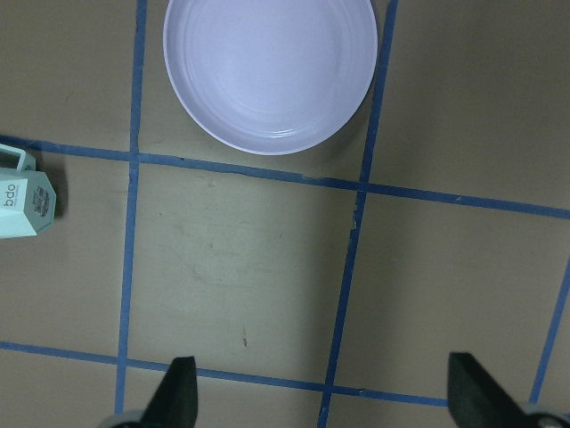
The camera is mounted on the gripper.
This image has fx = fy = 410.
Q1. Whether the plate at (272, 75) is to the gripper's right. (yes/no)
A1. No.

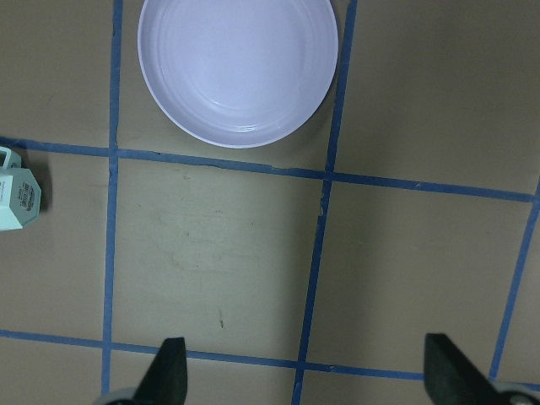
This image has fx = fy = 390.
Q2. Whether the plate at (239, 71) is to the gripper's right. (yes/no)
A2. No.

